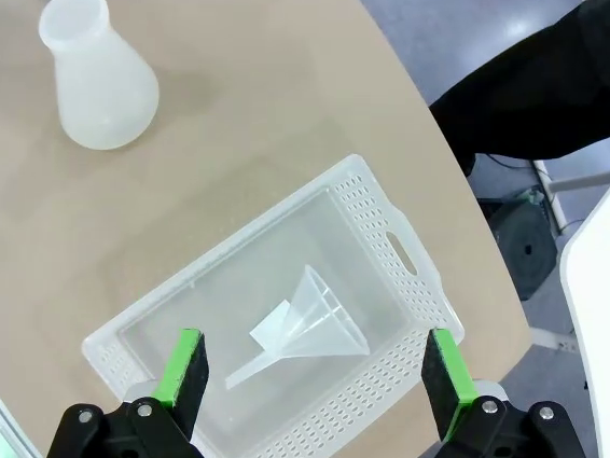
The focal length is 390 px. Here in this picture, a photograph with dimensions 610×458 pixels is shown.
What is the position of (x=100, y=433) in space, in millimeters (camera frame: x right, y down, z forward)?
(-58, 58, 91)

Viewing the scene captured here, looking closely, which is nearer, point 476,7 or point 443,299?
point 443,299

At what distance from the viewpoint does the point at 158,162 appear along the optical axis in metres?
0.364

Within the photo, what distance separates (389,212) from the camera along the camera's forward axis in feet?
1.159

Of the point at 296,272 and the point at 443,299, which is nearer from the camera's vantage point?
the point at 443,299

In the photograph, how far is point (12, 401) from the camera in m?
0.296

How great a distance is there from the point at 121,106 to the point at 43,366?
26.3 cm

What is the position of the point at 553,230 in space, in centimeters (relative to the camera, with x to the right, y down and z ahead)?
(123.5, 0.2, 168.8)

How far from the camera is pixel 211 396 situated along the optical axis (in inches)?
14.22

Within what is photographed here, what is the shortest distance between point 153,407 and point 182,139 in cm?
31.5

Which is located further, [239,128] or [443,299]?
[239,128]

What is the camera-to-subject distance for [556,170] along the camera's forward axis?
178.1cm

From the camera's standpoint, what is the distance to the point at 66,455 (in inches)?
3.03

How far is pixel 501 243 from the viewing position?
3.398 ft

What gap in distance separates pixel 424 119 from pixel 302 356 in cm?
31.3

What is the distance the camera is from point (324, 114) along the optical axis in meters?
0.418

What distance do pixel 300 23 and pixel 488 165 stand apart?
1473mm
